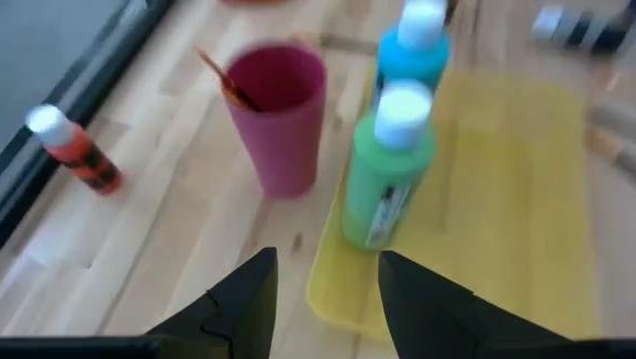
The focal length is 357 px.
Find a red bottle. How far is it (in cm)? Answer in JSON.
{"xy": [73, 148], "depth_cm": 30.4}
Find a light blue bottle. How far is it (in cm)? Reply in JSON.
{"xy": [412, 55], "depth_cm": 23.8}
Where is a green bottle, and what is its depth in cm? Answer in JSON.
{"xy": [387, 175], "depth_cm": 20.7}
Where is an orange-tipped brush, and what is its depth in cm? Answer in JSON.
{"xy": [230, 85], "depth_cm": 25.4}
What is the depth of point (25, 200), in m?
0.358
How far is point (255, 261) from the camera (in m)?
0.096
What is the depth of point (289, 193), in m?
0.339
